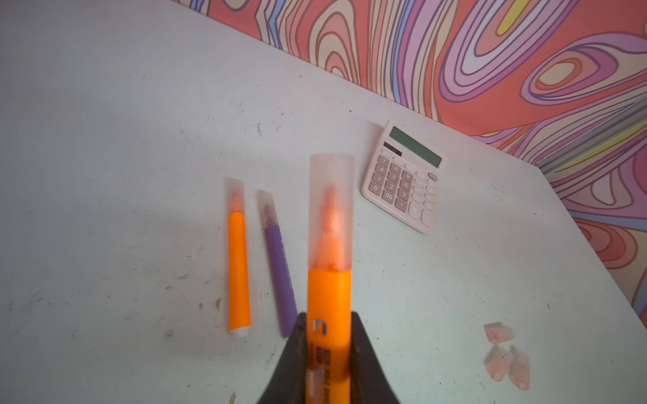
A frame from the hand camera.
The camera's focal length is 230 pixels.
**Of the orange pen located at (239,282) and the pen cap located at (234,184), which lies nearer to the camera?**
the orange pen

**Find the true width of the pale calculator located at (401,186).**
roughly 0.118m

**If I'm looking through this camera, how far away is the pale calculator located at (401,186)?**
roughly 0.328m

